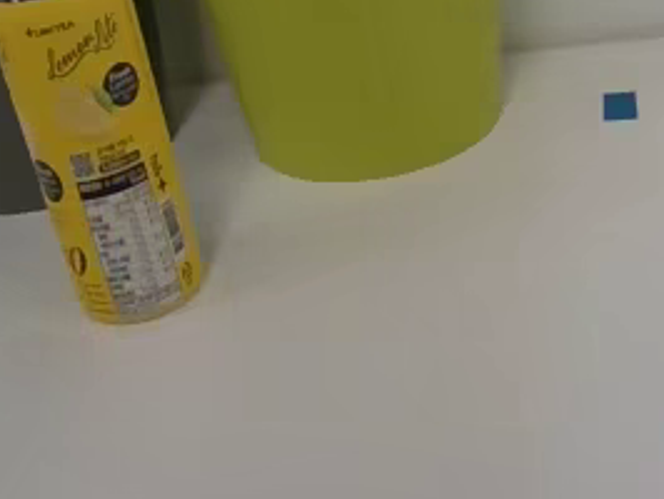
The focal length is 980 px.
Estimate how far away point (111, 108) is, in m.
0.43
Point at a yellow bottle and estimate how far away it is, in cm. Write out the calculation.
Location: (71, 48)
Endpoints: (19, 119), (153, 77)
Span in pixels = sqrt((153 - 19)^2 + (119 - 77)^2) = 140 px
True span: about 6.1 cm
Depth = focal length * true span / span in pixels = 980 * 6.1 / 140 = 42.7 cm
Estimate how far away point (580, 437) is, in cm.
34.8
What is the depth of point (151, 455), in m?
0.38
